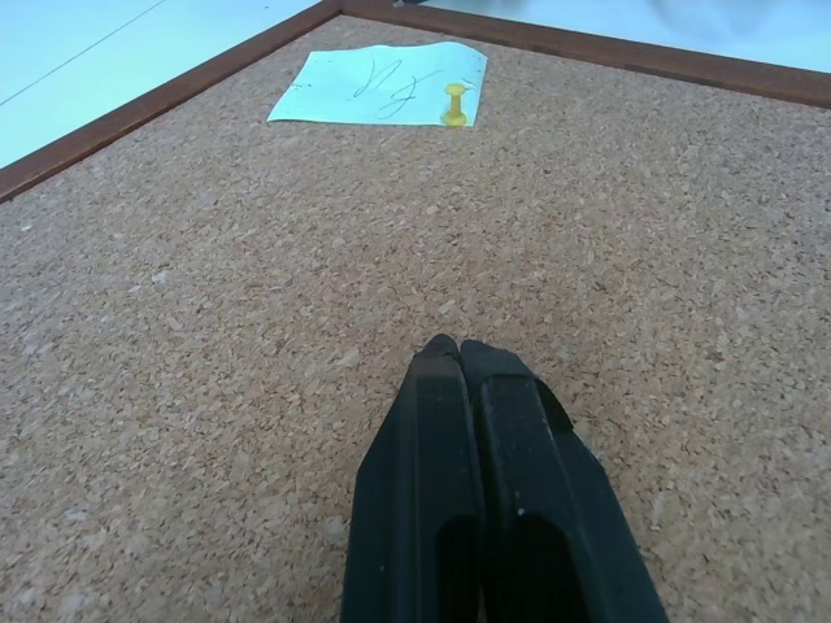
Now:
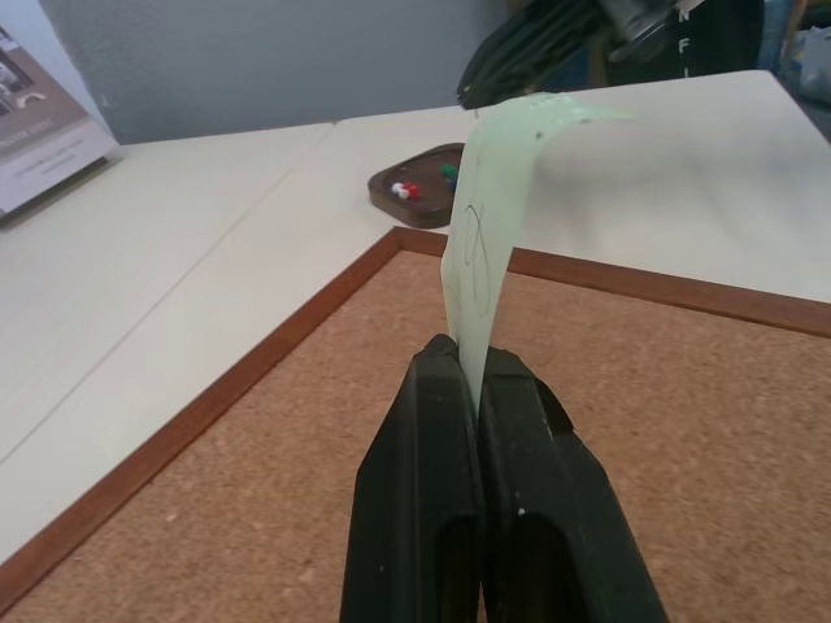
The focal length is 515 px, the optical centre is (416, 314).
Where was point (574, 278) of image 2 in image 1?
[521, 41]
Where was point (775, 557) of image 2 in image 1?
[664, 274]
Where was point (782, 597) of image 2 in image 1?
[659, 305]
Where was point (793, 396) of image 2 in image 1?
[728, 147]
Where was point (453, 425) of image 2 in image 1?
on the gripper
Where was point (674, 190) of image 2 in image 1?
out of view
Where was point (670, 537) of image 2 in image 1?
[558, 256]
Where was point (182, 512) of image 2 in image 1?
[40, 224]
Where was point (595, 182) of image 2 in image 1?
out of view
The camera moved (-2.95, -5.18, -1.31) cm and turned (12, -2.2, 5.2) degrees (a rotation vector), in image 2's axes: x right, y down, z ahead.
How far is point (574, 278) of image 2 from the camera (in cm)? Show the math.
Same point in image 1: (521, 41)
Lens distortion: small
Corrected for the turn = (521, 41) rotated by (-12, 2.2, -5.2) degrees = (513, 157)
Parallax in y = 157 - 278 = -121 px
Pixels from centre = 157 - 314 = -157 px
Depth = (focal length * move down - pixels from centre * move ahead) / parallax = (515 * (-5.18) - (-157) * (-1.31)) / (-121) = (-2667.7 - 205.67) / (-121) = -2873.37 / (-121) = 23.7 cm
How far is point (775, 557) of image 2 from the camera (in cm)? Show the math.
Same point in image 1: (664, 274)
Lens distortion: small
Corrected for the turn = (664, 274) rotated by (-12, 2.2, -5.2) degrees = (689, 359)
Parallax in y = 359 - 557 = -198 px
Pixels from centre = 359 - 314 = 45 px
Depth = (focal length * move down - pixels from centre * move ahead) / parallax = (515 * (-5.18) - 45 * (-1.31)) / (-198) = (-2667.7 - (-58.95)) / (-198) = -2608.75 / (-198) = 13.2 cm
